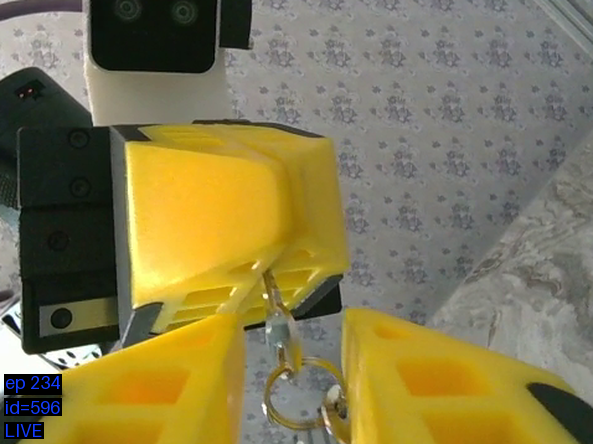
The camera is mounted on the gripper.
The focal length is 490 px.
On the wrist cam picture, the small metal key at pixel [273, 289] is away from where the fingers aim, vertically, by 2 mm up.
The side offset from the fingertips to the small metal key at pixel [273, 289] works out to 4 mm to the left.
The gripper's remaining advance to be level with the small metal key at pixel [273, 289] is 10 mm.
